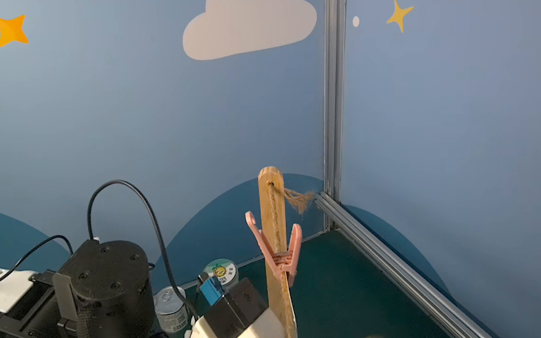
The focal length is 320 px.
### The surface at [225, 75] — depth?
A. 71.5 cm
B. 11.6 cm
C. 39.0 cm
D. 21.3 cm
A

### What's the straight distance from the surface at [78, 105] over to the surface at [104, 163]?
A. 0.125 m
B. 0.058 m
A

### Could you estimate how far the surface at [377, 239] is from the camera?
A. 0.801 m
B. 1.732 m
A

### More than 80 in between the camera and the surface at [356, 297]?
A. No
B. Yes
A

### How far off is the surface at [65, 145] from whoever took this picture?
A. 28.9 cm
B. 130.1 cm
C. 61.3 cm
C

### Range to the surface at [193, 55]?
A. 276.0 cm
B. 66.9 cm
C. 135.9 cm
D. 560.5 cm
B

